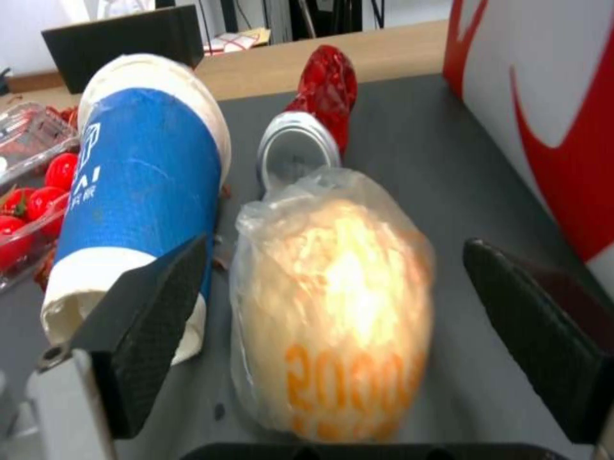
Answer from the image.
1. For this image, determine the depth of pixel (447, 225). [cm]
about 19.1 centimetres
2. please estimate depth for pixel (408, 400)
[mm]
about 107 millimetres
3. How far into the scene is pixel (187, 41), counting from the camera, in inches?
about 21.3 inches
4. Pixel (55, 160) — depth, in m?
about 0.273 metres
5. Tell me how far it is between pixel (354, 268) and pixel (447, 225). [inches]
about 4.5 inches
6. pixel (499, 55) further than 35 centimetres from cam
no
